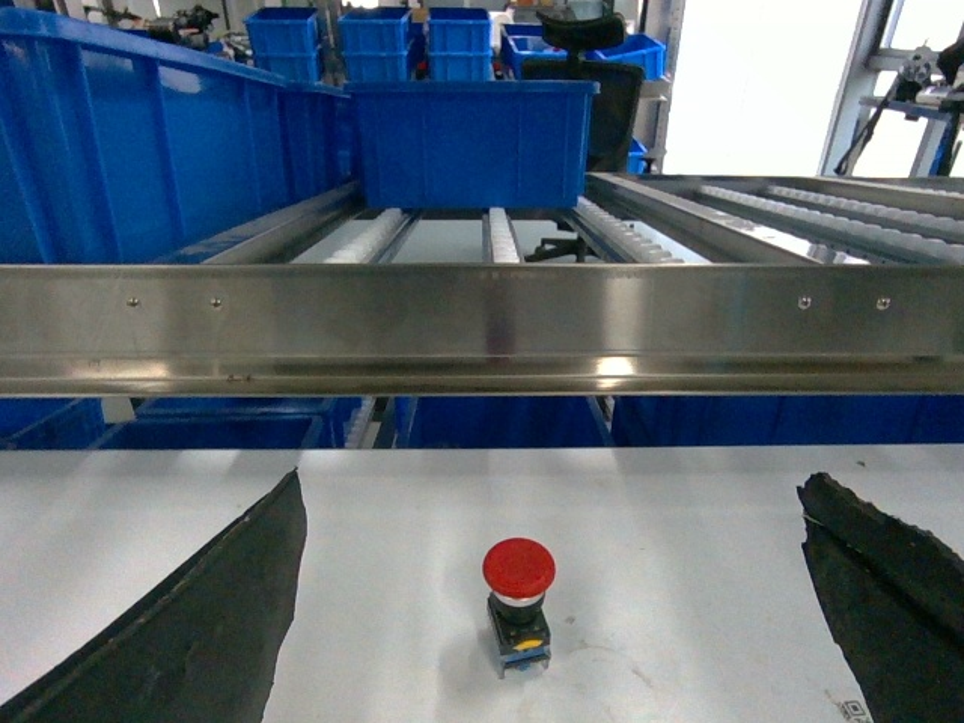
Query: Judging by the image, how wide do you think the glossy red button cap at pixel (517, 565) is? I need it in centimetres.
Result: 3.7 centimetres.
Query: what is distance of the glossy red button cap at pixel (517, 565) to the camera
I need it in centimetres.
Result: 31.7 centimetres.
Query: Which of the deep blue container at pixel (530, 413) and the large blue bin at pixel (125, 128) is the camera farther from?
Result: The deep blue container.
